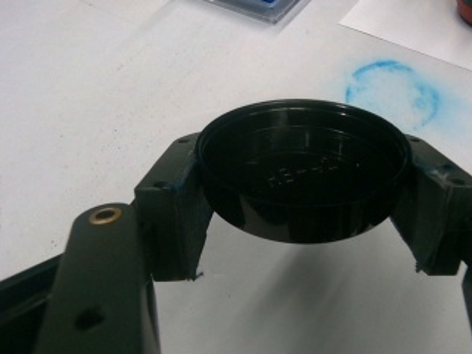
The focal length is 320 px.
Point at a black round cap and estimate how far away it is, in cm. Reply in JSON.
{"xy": [303, 180], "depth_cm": 10.0}
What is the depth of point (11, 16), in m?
0.256
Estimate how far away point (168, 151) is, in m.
0.091
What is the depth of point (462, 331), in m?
0.110
